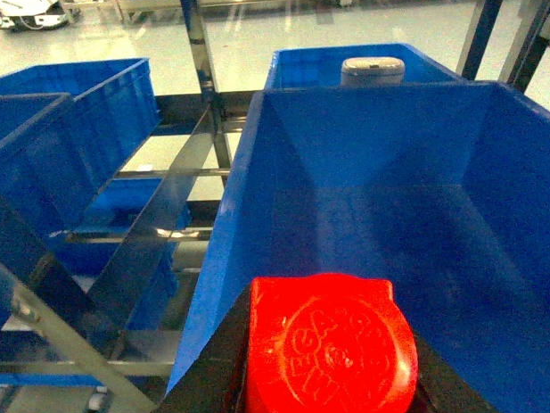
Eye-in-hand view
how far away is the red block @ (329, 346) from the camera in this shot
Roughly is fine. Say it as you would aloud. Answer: Seven centimetres.
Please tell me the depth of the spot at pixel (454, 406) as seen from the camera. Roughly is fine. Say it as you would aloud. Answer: Six centimetres.
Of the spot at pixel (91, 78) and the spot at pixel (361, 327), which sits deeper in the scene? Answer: The spot at pixel (91, 78).
